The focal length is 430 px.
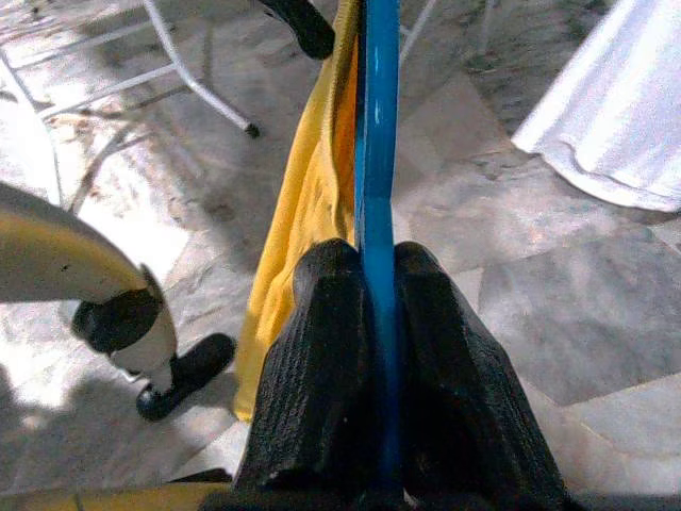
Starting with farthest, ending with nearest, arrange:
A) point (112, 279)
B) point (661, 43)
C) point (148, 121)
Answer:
point (148, 121)
point (661, 43)
point (112, 279)

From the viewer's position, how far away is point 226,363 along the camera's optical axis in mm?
773

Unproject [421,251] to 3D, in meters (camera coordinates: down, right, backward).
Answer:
(0.000, 0.018, -0.089)

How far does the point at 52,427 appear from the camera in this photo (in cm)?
73.7

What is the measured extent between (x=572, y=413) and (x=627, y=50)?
0.611 metres

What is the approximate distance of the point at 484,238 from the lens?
93.3 centimetres

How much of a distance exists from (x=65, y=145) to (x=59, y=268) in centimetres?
88.2

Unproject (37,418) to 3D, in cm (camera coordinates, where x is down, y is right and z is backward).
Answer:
(29.4, -52.0, -74.6)

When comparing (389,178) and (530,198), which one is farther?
(530,198)

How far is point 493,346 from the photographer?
6.7 centimetres

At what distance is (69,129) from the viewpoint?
1093mm

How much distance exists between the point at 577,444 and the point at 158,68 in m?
1.336

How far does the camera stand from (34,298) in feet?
1.161

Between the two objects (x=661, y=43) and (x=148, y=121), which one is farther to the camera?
(x=148, y=121)

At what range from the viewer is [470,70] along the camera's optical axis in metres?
1.233

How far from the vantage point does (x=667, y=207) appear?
0.930m

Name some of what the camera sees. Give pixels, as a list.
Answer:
- blue hanger (378, 161)

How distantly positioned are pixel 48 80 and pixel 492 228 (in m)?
1.241
